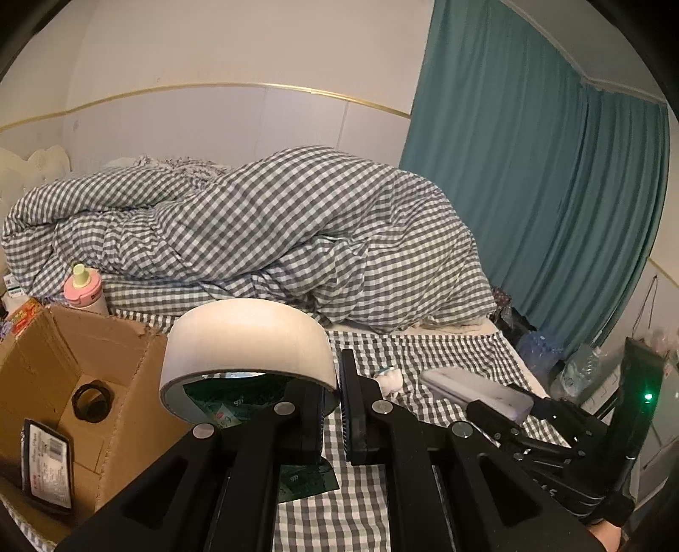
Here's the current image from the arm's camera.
Measured from the camera, the teal curtain at [539, 191] is 138 cm away.
Measured from the camera, the wide white tape roll at [248, 344] is 9 cm away.
Measured from the camera, the open cardboard box at [140, 382] is 19 cm away.
